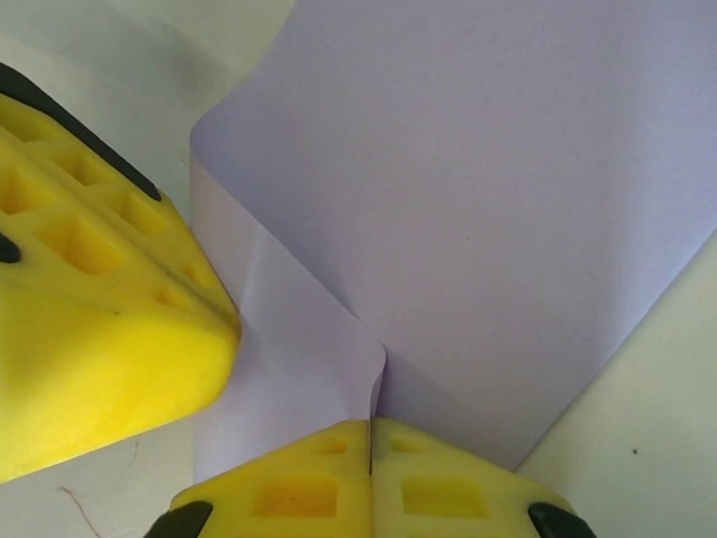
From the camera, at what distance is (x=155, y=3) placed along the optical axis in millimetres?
151

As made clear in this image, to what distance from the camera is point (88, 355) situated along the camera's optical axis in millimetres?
69

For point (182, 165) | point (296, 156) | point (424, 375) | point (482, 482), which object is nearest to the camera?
point (482, 482)

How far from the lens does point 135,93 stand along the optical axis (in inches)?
6.00

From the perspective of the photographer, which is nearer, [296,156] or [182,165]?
[296,156]

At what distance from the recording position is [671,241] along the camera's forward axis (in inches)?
2.90

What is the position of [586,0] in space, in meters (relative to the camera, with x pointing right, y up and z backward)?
(0.038, 0.044, -0.083)

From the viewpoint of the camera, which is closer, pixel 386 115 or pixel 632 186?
pixel 632 186

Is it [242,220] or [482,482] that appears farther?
[242,220]

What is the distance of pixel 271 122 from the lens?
120mm

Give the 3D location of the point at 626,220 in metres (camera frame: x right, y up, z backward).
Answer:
(0.041, 0.007, -0.077)

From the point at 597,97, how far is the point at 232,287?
0.086m

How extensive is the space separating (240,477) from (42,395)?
28 millimetres

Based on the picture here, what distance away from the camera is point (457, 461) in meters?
0.074

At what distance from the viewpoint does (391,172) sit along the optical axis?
0.101m

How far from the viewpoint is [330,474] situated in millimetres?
72

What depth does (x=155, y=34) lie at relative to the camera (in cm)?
14.9

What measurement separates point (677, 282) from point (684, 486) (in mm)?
28

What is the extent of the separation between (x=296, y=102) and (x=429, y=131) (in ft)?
0.117

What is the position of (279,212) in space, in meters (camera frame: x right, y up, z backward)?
(-0.018, 0.013, -0.116)

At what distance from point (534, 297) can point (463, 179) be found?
0.024 m

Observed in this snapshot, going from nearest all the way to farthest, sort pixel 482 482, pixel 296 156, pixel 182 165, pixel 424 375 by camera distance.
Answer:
pixel 482 482, pixel 424 375, pixel 296 156, pixel 182 165

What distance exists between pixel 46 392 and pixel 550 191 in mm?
79
